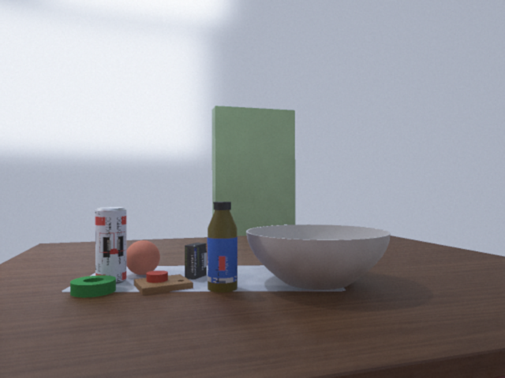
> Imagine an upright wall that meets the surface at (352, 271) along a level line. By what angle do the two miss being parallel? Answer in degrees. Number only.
42
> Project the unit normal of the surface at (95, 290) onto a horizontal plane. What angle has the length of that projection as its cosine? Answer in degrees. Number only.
0
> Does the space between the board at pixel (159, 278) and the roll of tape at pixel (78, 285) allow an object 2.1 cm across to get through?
yes
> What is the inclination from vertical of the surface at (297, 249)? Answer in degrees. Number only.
16
